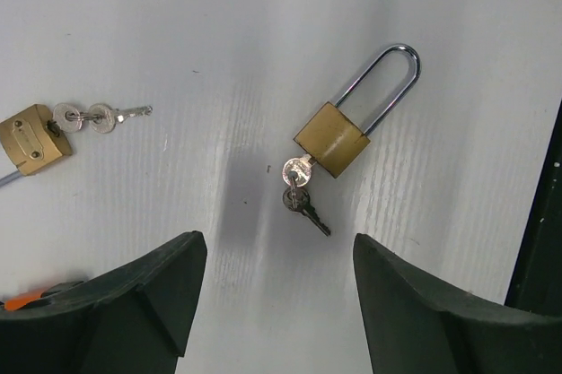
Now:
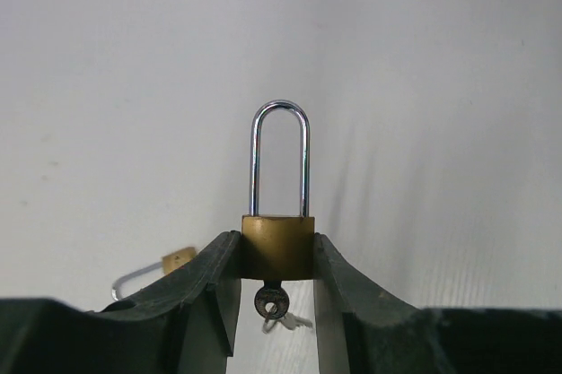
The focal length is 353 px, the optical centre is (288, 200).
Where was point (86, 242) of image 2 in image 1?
out of view
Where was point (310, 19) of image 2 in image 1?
out of view
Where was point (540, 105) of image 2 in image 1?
out of view
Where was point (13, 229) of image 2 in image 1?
out of view
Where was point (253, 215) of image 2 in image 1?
moved
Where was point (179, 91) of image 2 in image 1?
out of view
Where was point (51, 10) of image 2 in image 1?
out of view
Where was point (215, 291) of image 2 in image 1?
on the gripper
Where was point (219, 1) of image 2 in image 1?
out of view
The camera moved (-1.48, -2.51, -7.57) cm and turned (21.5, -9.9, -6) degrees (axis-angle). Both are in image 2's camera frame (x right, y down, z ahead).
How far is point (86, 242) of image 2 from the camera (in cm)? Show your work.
In image 1: out of view, so can't triangulate
Estimated depth ≈ 30.8 cm
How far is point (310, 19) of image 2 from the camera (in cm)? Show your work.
In image 1: out of view, so can't triangulate
Estimated depth ≈ 30.9 cm
